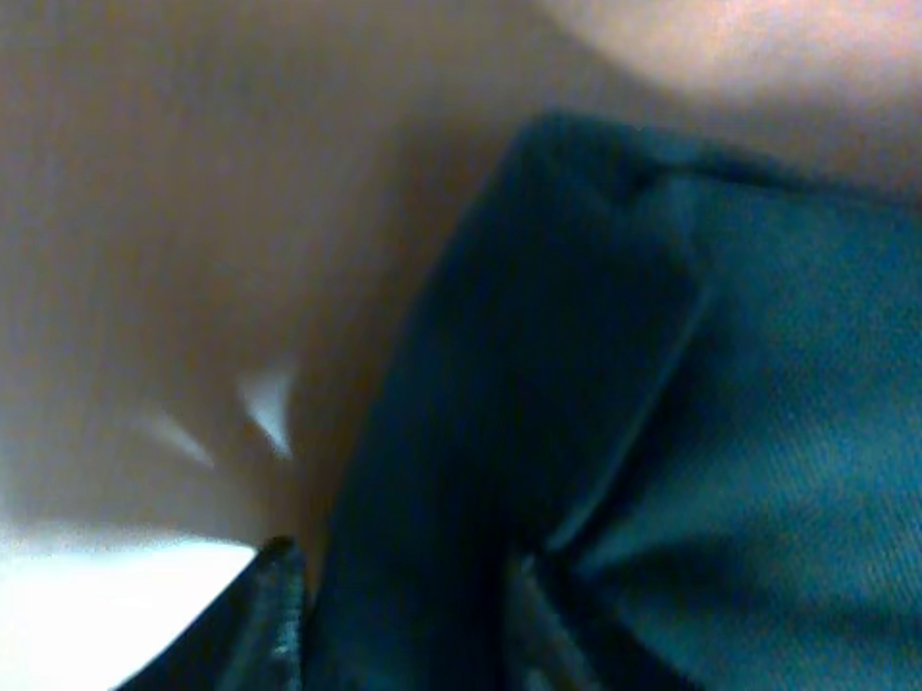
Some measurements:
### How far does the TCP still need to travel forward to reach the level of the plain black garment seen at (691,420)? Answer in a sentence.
Only counting the approach direction, the plain black garment seen at (691,420) is forward of the fingertip plane by 1.5 cm.

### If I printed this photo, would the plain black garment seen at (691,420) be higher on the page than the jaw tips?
Yes.

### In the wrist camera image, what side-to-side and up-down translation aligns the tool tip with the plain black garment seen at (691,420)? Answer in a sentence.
To center the plain black garment seen at (691,420) on the tool axis, the gripper moves 4.8 cm right and 1.7 cm up.

